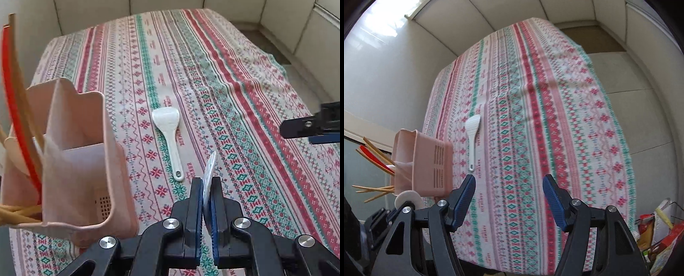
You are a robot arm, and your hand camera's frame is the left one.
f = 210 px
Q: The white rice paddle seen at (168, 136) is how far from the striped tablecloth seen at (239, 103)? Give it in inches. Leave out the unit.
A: 6.0
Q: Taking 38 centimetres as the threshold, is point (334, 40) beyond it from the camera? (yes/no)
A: Yes.
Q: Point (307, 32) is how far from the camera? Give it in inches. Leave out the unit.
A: 28.6
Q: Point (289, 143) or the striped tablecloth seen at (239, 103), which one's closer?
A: point (289, 143)
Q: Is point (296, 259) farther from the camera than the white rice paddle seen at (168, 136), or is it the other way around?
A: white rice paddle seen at (168, 136)
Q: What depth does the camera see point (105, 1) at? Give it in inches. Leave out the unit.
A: 32.7
